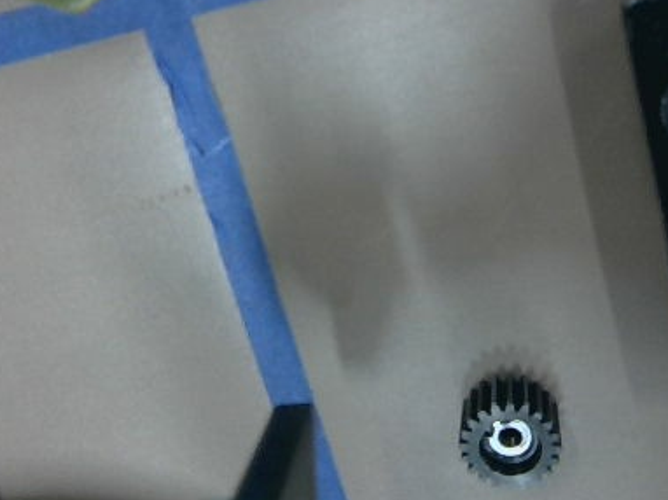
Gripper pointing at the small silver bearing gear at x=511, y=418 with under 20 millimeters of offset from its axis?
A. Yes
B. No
A. Yes
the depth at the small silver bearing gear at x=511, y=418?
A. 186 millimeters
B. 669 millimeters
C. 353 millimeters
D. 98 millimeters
A. 186 millimeters
